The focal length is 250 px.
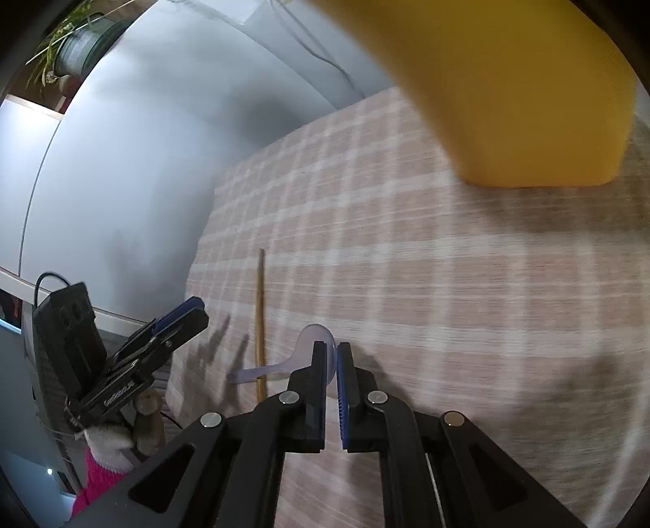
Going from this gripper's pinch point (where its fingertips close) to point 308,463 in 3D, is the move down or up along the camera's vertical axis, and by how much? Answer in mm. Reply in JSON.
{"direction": "down", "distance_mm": 85}

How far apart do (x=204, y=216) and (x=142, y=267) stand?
162 mm

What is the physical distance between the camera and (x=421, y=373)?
112 millimetres

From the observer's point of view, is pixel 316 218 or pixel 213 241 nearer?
pixel 316 218

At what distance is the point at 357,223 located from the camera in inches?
6.68

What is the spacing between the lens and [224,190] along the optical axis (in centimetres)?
37.8

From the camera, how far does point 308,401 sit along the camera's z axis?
7.7 centimetres

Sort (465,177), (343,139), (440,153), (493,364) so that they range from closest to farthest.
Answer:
(493,364) → (465,177) → (440,153) → (343,139)

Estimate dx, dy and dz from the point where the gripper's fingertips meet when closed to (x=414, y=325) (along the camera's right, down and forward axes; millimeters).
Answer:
(44, -14, -6)

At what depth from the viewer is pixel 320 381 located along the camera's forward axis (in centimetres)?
8.8

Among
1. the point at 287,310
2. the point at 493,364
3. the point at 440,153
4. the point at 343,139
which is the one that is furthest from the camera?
the point at 343,139

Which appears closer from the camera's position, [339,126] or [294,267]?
[294,267]

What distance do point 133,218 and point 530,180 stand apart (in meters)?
0.523

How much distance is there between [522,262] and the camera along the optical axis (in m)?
0.093

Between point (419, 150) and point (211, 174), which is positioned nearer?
point (419, 150)

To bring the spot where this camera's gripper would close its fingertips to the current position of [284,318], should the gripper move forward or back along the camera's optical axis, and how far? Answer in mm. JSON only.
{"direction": "forward", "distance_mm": 61}

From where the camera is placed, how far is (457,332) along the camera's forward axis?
10.7 cm

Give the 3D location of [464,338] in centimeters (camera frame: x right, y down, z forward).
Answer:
(6.5, 2.7, 10.3)

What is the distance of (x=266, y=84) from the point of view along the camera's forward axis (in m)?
0.369

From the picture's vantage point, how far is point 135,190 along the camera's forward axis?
323mm

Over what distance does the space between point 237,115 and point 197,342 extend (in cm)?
40.3

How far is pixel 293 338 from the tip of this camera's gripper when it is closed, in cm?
5.5

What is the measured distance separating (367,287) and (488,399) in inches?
3.67

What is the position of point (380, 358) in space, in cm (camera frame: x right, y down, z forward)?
(2.9, 4.2, 13.0)

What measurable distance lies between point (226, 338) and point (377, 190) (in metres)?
0.201

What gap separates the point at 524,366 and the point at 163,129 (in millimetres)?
530

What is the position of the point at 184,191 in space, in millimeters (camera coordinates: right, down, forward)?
(-263, -168, 385)
